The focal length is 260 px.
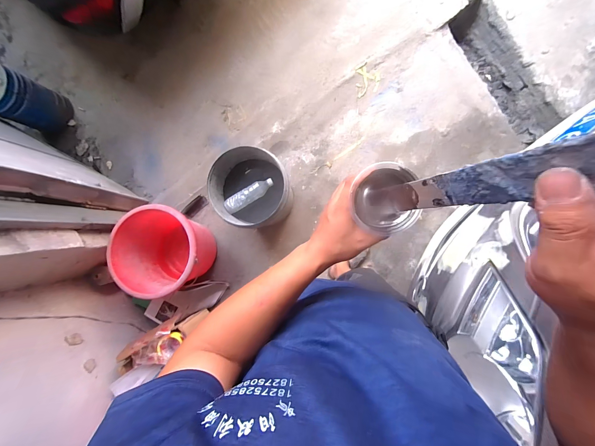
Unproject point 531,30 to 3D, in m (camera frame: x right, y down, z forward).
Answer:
(1.168, -0.961, 1.302)

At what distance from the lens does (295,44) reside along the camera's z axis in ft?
4.622

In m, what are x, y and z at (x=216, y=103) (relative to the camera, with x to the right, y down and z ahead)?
(-0.461, -0.680, 1.487)

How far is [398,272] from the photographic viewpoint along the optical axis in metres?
1.297

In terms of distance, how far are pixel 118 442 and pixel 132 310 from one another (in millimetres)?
1256

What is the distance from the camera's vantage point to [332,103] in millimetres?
1357

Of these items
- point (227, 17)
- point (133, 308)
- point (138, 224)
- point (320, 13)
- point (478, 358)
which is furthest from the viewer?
point (227, 17)

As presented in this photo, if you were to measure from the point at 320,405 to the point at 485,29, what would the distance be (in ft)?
6.459

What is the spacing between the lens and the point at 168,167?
147.5cm

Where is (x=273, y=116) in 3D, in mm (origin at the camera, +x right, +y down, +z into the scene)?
(-123, -558, 1361)

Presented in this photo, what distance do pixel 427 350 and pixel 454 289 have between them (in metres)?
0.542

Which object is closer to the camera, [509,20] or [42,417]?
[42,417]

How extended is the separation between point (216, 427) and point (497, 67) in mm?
2005

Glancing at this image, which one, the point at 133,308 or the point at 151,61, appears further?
the point at 151,61

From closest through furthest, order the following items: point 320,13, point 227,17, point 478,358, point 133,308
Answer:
1. point 478,358
2. point 133,308
3. point 320,13
4. point 227,17

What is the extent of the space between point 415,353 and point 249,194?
3.000 ft

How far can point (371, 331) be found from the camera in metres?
0.299

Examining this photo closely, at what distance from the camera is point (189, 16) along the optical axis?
64.48 inches

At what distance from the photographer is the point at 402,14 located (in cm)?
131.5

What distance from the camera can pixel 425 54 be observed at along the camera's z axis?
1.314 meters

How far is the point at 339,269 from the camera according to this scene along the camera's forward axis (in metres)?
1.214

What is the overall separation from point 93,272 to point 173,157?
707mm

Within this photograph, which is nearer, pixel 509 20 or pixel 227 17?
pixel 509 20
